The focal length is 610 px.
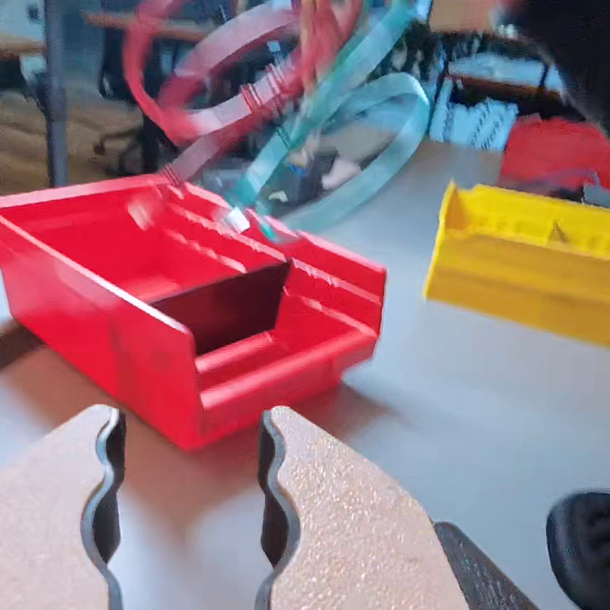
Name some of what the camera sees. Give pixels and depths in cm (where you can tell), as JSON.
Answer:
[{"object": "grey bench", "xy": [489, 437], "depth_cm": 52.0}, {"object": "red bin", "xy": [175, 304]}]

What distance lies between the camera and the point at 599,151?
58.82 inches

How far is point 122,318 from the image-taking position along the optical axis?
0.416 meters

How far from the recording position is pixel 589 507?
42.7cm

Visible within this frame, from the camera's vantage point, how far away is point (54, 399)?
45.2 cm

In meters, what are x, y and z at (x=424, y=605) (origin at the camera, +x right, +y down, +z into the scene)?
(0.016, 0.040, 0.076)

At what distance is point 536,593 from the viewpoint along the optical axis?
0.366 metres

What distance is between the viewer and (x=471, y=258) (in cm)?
76.2

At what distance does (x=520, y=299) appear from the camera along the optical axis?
0.764 m

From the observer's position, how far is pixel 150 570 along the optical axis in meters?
0.316
